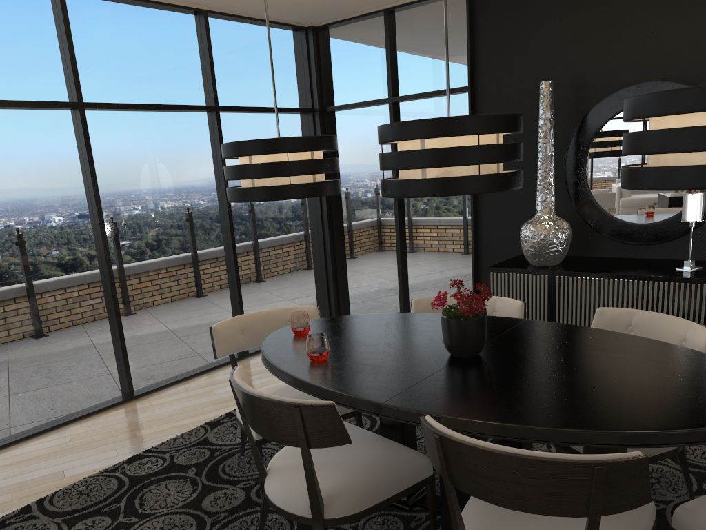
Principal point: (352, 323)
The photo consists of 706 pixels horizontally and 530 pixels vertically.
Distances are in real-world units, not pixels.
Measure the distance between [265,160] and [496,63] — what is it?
2656mm

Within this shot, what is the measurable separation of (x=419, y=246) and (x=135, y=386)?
2606mm

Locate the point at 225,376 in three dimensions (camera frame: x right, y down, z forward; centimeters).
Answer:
(-100, 42, 480)

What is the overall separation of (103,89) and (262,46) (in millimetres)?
1545

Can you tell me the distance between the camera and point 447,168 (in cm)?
213

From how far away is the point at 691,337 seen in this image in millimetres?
2507

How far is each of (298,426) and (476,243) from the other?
3322mm

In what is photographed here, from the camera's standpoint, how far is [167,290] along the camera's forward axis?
461 centimetres

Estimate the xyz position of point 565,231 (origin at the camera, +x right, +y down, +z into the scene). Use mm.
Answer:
(1433, -618, 4100)

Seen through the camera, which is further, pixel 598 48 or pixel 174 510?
pixel 598 48

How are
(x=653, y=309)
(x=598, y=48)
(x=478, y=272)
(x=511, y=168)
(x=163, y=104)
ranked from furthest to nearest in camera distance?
(x=478, y=272), (x=511, y=168), (x=163, y=104), (x=598, y=48), (x=653, y=309)

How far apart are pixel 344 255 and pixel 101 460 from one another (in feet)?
10.1

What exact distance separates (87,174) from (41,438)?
5.71 ft

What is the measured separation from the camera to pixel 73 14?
12.7ft

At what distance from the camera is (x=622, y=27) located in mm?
3963

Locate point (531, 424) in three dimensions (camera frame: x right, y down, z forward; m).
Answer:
(0.53, 0.30, 1.80)

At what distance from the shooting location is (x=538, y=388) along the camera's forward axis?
206 centimetres

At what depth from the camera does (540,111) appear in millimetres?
4017

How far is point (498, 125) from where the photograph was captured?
206 cm

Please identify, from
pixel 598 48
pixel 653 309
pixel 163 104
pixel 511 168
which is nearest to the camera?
pixel 653 309

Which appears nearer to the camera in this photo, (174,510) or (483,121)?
(483,121)

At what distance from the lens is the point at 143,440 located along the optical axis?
3739 millimetres

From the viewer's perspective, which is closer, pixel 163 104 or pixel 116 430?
pixel 116 430
